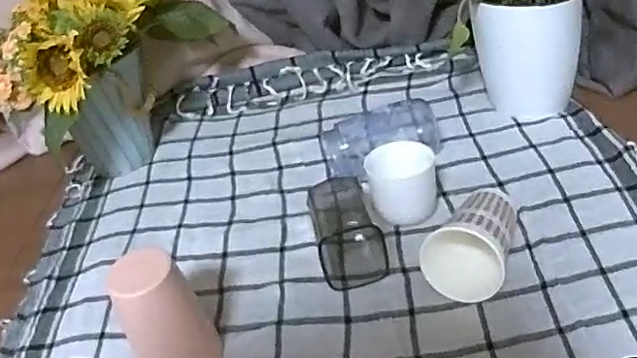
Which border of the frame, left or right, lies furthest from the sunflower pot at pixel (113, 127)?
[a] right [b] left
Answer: [a]
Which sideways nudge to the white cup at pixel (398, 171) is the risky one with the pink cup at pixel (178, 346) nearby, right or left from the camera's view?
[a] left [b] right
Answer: [a]
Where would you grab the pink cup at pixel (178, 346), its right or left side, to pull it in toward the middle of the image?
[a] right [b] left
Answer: [a]
